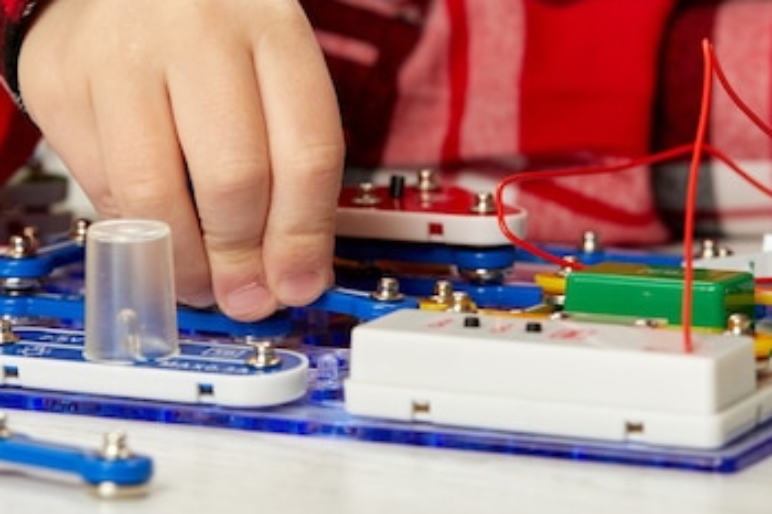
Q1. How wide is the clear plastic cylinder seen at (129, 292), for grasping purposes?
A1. The span of the clear plastic cylinder seen at (129, 292) from edge to edge is 1.8 centimetres.

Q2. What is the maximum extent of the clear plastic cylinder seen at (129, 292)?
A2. Measured along its longest side, the clear plastic cylinder seen at (129, 292) is about 2.8 centimetres.

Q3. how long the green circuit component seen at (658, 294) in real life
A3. The estimate for the length of the green circuit component seen at (658, 294) is 3.9 centimetres.

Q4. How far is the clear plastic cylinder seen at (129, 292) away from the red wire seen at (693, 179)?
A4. Going straight from the clear plastic cylinder seen at (129, 292) to the red wire seen at (693, 179) covers 11.8 centimetres.

